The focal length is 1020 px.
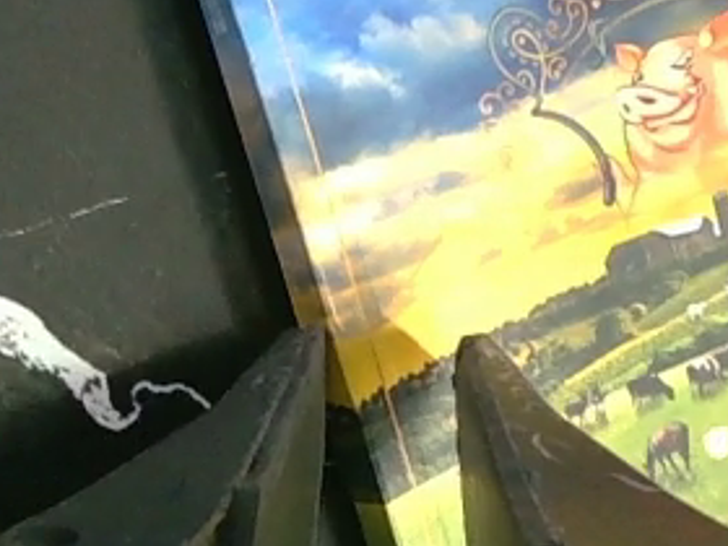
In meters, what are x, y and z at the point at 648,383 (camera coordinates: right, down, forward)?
(0.048, 0.018, 0.169)

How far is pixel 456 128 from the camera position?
156 mm

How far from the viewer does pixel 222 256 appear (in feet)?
0.479

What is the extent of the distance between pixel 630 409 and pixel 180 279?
78 millimetres

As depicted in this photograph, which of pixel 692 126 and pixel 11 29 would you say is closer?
pixel 11 29

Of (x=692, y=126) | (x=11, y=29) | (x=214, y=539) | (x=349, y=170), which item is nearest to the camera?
(x=214, y=539)

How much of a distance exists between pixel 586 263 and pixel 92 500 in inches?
3.97

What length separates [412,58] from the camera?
15.1 cm

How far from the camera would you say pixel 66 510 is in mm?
82

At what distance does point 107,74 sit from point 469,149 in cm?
5.5

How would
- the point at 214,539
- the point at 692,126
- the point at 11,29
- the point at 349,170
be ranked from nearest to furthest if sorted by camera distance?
the point at 214,539
the point at 11,29
the point at 349,170
the point at 692,126

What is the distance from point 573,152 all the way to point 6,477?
97mm

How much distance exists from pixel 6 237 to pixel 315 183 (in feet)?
0.145

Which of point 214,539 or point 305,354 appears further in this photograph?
point 305,354

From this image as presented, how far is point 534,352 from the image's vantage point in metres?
0.162

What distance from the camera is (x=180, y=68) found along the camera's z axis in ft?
0.472

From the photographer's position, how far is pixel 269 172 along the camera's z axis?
0.474ft

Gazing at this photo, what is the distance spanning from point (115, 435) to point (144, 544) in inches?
2.36

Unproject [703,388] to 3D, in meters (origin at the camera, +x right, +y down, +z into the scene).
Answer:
(0.058, 0.020, 0.173)

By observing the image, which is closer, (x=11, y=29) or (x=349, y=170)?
(x=11, y=29)

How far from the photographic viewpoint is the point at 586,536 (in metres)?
0.075

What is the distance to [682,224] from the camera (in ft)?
0.558

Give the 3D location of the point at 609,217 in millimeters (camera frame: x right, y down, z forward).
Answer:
(41, -9, 166)
